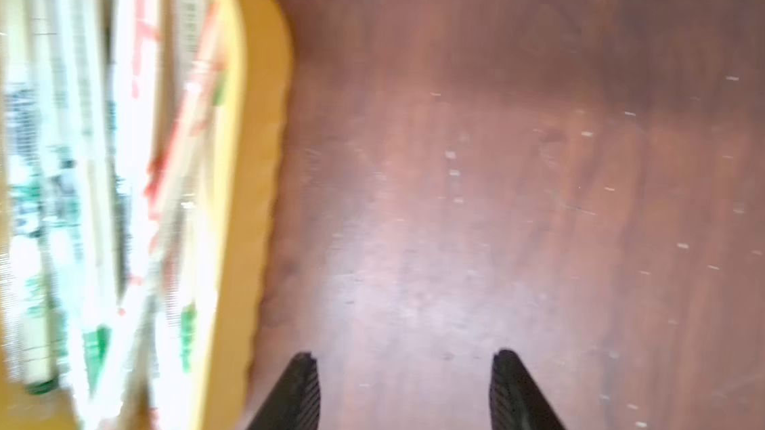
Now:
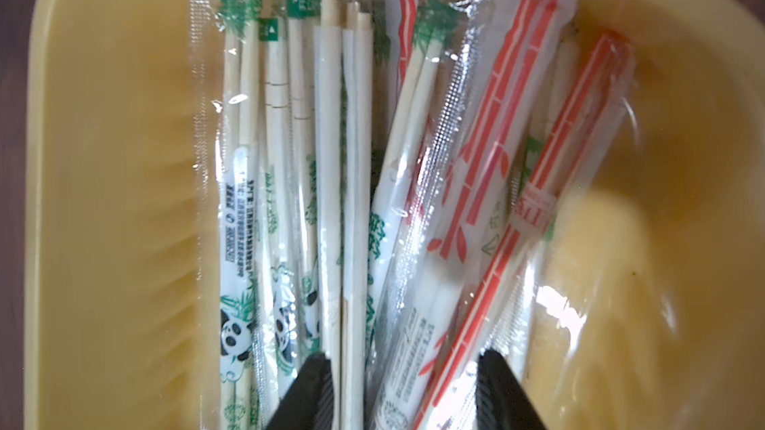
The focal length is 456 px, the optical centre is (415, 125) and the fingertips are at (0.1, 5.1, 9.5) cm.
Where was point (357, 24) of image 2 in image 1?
out of view
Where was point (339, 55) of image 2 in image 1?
out of view
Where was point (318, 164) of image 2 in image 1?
[63, 66]
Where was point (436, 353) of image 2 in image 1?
[152, 178]
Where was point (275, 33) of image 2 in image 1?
out of view
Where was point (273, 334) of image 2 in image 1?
[52, 201]
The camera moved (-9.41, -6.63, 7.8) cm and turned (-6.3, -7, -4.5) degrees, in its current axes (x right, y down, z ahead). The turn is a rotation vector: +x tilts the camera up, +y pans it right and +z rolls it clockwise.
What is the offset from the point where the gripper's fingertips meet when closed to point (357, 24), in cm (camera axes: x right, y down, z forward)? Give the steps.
Same point in image 1: out of view, so can't triangulate
Estimated depth ≈ 12.0 cm
Right of the camera ≈ -1.5 cm
Down from the camera ≈ -2.5 cm
Offset = (right, down, depth) − fingertips = (-1.5, -2.5, 12.0) − (0.1, 5.1, 9.5) = (-1.6, -7.6, 2.5) cm
If I closed now, would that point be between the fingertips? no
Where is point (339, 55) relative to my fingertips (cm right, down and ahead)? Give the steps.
Same point in image 1: out of view, so can't triangulate
Estimated depth ≈ 12.3 cm
Right of the camera ≈ -2.0 cm
Down from the camera ≈ -1.7 cm
Offset = (right, down, depth) − fingertips = (-2.0, -1.7, 12.3) − (0.1, 5.1, 9.5) = (-2.1, -6.8, 2.8) cm
If I closed now, would that point be between the fingertips? no
